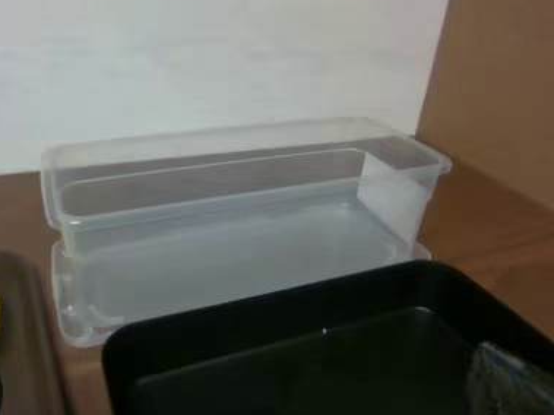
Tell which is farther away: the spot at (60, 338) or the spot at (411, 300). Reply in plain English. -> In terms of distance to the camera, between the spot at (60, 338) and the spot at (411, 300) the larger belongs to the spot at (411, 300).
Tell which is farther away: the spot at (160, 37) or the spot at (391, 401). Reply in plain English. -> In terms of distance to the camera, between the spot at (160, 37) and the spot at (391, 401) the larger belongs to the spot at (160, 37).
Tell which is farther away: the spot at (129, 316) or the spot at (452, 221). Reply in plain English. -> In terms of distance to the camera, between the spot at (129, 316) and the spot at (452, 221) the larger belongs to the spot at (452, 221).
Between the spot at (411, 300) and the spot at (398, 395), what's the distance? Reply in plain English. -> The estimated distance from the spot at (398, 395) to the spot at (411, 300) is 9.5 cm.
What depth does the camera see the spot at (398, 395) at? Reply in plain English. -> The scene depth at the spot at (398, 395) is 31.5 cm.
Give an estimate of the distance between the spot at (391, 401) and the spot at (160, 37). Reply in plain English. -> Measured in 3D, the distance from the spot at (391, 401) to the spot at (160, 37) is 47.1 cm.
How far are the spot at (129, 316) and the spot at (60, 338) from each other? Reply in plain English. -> The Euclidean distance from the spot at (129, 316) to the spot at (60, 338) measures 5.1 cm.
